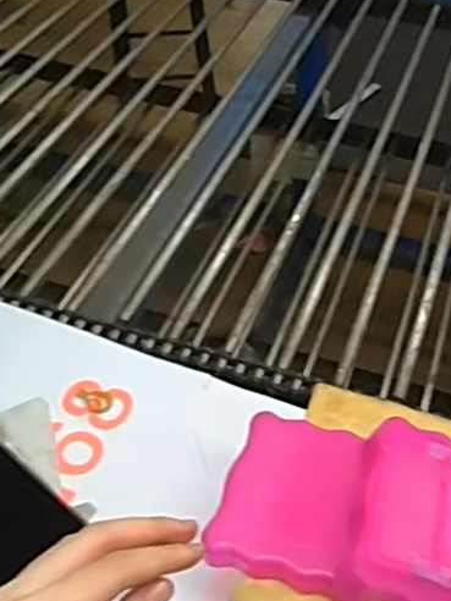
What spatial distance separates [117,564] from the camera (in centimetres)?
32.2

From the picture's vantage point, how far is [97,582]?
12.44 inches

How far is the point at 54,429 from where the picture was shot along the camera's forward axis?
641 mm

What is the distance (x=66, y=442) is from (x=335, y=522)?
27.4 centimetres

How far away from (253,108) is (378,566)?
0.78 meters

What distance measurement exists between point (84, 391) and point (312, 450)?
0.840 ft

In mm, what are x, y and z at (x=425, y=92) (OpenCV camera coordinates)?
(284, -295, 974)

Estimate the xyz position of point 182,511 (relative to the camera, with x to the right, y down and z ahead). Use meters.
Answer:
(-0.031, 0.165, 0.590)

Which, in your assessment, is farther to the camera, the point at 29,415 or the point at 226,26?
the point at 226,26

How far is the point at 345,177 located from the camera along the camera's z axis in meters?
0.92

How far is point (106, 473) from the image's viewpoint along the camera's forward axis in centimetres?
61.5

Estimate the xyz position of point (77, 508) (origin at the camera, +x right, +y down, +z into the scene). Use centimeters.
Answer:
(-11.2, 16.1, 59.0)

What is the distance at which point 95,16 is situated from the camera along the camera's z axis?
1237 millimetres

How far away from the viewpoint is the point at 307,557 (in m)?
0.44

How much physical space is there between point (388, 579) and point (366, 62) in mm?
818

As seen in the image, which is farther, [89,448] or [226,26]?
[226,26]

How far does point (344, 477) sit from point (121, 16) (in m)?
1.00

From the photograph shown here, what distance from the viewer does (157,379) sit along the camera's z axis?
663mm

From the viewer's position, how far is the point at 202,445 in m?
0.62

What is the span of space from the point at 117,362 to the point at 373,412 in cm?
26.2
